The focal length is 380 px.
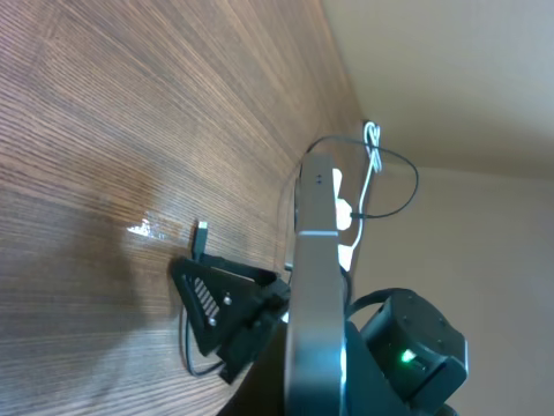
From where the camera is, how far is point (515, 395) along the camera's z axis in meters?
0.786

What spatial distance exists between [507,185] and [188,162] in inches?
34.70

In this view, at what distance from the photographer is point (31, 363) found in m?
0.235

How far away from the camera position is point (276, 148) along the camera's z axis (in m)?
0.482

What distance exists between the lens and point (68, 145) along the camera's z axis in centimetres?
23.6

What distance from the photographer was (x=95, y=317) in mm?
271

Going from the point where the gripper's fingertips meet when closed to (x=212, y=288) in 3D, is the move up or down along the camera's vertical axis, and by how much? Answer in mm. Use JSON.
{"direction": "down", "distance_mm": 30}

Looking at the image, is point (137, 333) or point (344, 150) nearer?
point (137, 333)

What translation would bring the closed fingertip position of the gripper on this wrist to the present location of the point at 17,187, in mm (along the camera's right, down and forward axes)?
(-147, -45, 120)

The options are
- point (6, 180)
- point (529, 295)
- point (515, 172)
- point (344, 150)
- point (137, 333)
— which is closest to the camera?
point (6, 180)

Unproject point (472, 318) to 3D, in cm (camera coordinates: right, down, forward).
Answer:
(47.5, 26.8, 86.1)

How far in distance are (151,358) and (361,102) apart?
2.134 feet

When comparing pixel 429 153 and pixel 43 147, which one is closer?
pixel 43 147

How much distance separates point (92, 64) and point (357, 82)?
57.7cm

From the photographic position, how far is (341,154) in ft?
2.402

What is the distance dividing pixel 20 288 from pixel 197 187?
0.160 meters

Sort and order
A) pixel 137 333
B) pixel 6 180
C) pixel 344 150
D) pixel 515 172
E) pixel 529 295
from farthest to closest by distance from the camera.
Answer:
pixel 515 172, pixel 529 295, pixel 344 150, pixel 137 333, pixel 6 180

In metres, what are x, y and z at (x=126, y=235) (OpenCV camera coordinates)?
(-0.109, 0.020, 0.285)

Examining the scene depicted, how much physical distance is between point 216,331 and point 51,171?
156mm

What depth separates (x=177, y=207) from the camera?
32.9cm

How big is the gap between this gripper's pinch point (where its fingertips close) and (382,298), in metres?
0.207

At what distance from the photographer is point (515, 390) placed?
0.789 metres

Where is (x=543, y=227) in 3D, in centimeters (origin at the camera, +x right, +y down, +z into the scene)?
(65.2, 4.7, 85.0)

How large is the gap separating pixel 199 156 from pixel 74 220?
0.417ft

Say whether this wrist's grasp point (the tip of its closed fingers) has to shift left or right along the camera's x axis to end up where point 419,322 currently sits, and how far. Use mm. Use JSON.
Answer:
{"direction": "right", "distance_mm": 90}

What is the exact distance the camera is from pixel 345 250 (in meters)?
0.886

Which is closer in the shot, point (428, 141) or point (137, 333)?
point (137, 333)
